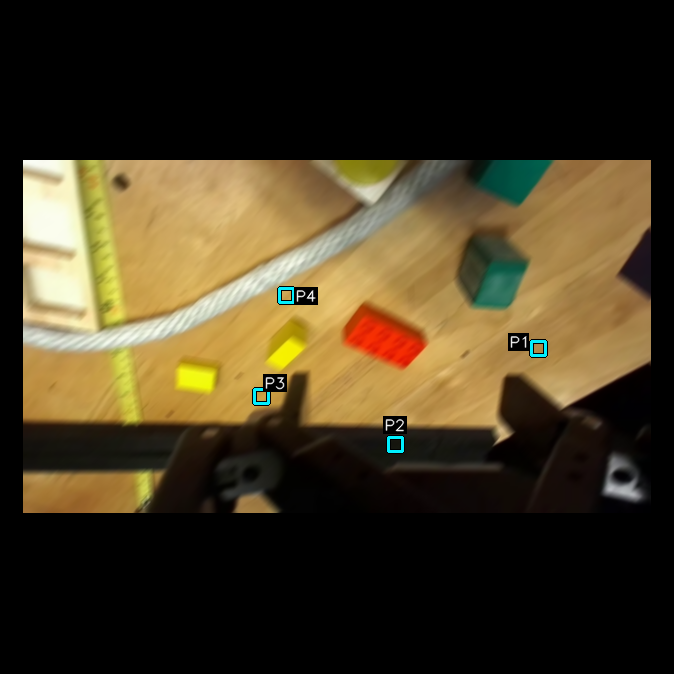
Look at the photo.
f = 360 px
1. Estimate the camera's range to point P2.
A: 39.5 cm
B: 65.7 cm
A
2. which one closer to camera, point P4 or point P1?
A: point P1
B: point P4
B
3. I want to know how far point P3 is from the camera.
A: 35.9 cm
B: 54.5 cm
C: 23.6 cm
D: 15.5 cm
A
